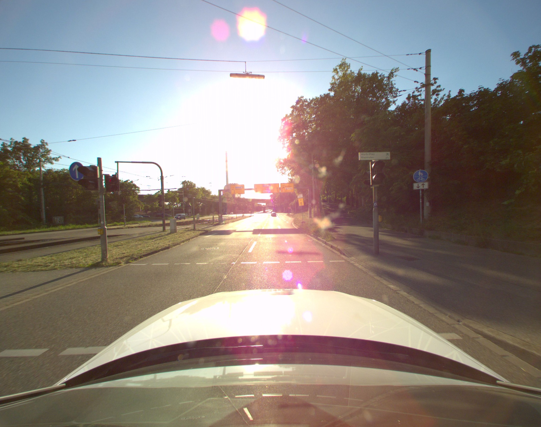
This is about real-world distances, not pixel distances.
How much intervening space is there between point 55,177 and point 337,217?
50680 millimetres

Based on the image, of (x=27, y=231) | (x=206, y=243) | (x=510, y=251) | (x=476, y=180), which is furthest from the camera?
(x=27, y=231)

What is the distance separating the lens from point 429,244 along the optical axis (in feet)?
23.9

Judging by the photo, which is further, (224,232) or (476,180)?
(224,232)

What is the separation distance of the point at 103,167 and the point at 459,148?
49.7 feet

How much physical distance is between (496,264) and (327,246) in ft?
16.8

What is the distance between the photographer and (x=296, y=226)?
22834mm

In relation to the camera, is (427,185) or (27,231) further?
(27,231)

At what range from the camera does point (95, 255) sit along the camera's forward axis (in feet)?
25.3

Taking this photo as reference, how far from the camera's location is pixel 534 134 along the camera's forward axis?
7152 millimetres

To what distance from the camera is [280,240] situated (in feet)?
37.2

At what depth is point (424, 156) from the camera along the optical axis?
37.8 feet

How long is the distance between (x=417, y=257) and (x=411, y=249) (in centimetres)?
106

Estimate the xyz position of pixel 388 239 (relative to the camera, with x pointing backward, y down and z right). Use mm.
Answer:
(-8829, 1191, 4985)

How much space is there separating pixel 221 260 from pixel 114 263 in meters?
3.33

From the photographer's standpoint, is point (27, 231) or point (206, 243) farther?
point (27, 231)

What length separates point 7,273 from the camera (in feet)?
18.6

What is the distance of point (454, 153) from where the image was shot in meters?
10.2

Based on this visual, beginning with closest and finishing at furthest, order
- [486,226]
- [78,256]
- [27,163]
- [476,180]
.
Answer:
1. [486,226]
2. [78,256]
3. [476,180]
4. [27,163]

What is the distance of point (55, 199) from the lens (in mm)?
37744

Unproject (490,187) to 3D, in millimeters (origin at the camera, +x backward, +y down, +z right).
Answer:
(-10266, -1229, 10950)

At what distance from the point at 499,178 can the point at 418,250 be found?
10.1m

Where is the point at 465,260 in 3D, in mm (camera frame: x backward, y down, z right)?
(-5218, 1221, 4934)
